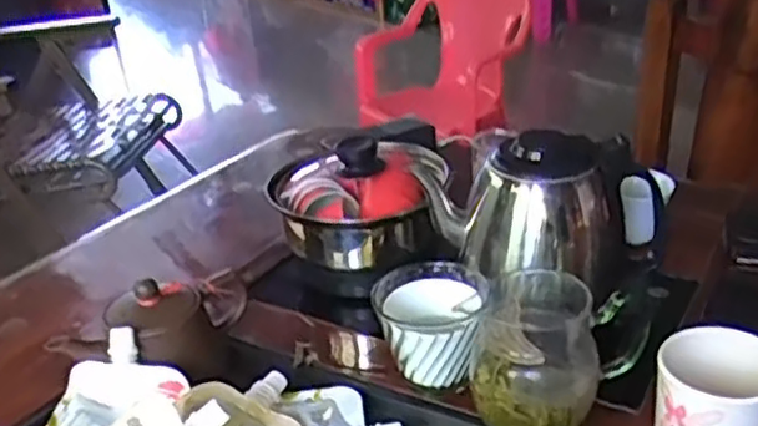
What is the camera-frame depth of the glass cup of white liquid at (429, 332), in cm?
57.3
